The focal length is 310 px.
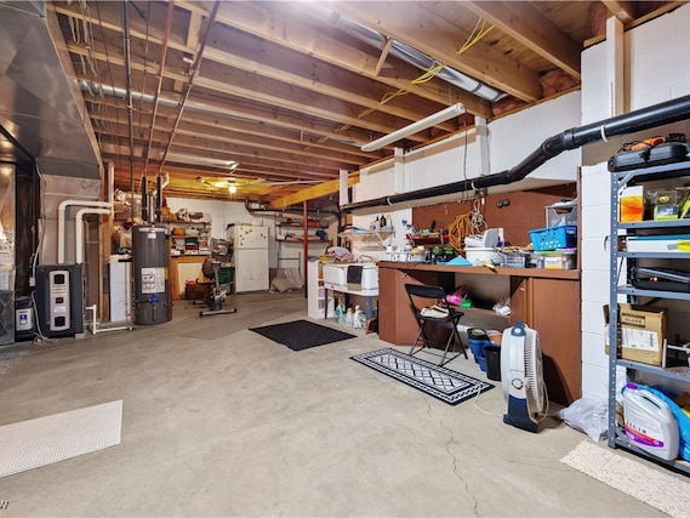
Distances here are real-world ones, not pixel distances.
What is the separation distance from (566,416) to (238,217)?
26.3ft

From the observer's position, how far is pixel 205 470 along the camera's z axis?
1.63 meters

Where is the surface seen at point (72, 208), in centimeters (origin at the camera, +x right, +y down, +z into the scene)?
(-391, -73, 427)

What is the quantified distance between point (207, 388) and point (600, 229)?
3212 mm

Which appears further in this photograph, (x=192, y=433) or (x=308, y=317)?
(x=308, y=317)

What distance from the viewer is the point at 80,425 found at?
2.01m

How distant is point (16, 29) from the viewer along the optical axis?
1.56 m

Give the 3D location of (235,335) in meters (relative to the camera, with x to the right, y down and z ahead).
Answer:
(-1.52, 1.05, 4.24)

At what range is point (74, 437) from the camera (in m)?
1.88

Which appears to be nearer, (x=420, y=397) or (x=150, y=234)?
(x=420, y=397)

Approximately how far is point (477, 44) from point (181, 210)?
7037mm

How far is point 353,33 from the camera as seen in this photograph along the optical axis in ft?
7.24

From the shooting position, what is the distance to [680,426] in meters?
1.76

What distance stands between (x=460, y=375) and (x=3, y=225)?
5685 mm

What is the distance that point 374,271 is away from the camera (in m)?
4.40

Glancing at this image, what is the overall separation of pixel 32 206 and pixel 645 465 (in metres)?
7.08

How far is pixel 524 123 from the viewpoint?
3416mm

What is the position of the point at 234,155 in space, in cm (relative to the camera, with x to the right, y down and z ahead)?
(-185, -171, 510)

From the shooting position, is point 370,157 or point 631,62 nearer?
point 631,62

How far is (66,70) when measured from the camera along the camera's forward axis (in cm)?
203

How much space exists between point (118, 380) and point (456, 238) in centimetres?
384

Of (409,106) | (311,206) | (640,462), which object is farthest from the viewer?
(311,206)

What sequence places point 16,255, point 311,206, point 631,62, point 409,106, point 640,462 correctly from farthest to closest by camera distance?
point 311,206
point 16,255
point 409,106
point 631,62
point 640,462
